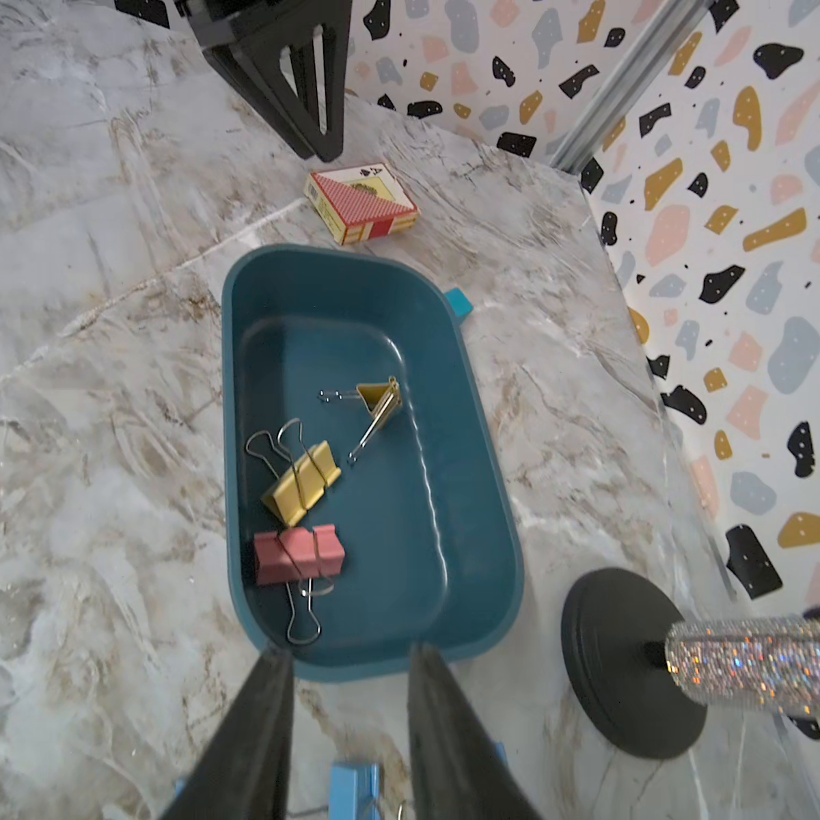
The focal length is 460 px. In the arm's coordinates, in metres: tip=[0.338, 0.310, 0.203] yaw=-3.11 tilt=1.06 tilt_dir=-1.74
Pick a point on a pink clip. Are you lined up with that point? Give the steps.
Pink clip: pixel (295, 556)
Spot straight below the gripper: (234, 696)
Error right in the image ≈ 0.022 m
Error up in the image ≈ 0.065 m
Image right, in the arm's axes = (cos(yaw), sin(yaw)) = (cos(-3.11), sin(-3.11)) = (-1.000, -0.032)
Image up, in the arm's axes = (-sin(yaw), cos(yaw)) = (0.032, -1.000)
Move = error right * image right + error up * image up = 0.022 * (-1.000, -0.032) + 0.065 * (0.032, -1.000) = (-0.020, -0.066) m
New position = tip + move = (0.338, 0.310) + (-0.020, -0.066) = (0.318, 0.244) m
Distance to move = sqrt((-0.020)^2 + (-0.066)^2) = 0.069 m
Lined up (within 0.02 m)? 0.069 >= 0.02, so no
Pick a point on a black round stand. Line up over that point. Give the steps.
Black round stand: pixel (618, 616)
Spot straight below the gripper: (234, 696)
Error right in the image ≈ 0.258 m
Error up in the image ≈ 0.050 m
Image right, in the arm's axes = (cos(yaw), sin(yaw)) = (cos(-3.11), sin(-3.11)) = (-1.000, -0.032)
Image up, in the arm's axes = (-sin(yaw), cos(yaw)) = (0.032, -1.000)
Move = error right * image right + error up * image up = 0.258 * (-1.000, -0.032) + 0.050 * (0.032, -1.000) = (-0.256, -0.058) m
New position = tip + move = (0.338, 0.310) + (-0.256, -0.058) = (0.082, 0.252) m
Distance to move = sqrt((-0.256)^2 + (-0.058)^2) = 0.262 m
Lined up before moving (within 0.02 m)? 0.262 >= 0.02, so no
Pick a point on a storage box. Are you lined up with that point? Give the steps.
Storage box: pixel (359, 197)
Spot straight below the gripper: (234, 696)
Error right in the image ≈ 0.056 m
Error up in the image ≈ 0.374 m
Image right, in the arm's axes = (cos(yaw), sin(yaw)) = (cos(-3.11), sin(-3.11)) = (-1.000, -0.032)
Image up, in the arm's axes = (-sin(yaw), cos(yaw)) = (0.032, -1.000)
Move = error right * image right + error up * image up = 0.056 * (-1.000, -0.032) + 0.374 * (0.032, -1.000) = (-0.044, -0.376) m
New position = tip + move = (0.338, 0.310) + (-0.044, -0.376) = (0.294, -0.066) m
Distance to move = sqrt((-0.044)^2 + (-0.376)^2) = 0.379 m
Lined up (within 0.02 m)? 0.379 >= 0.02, so no
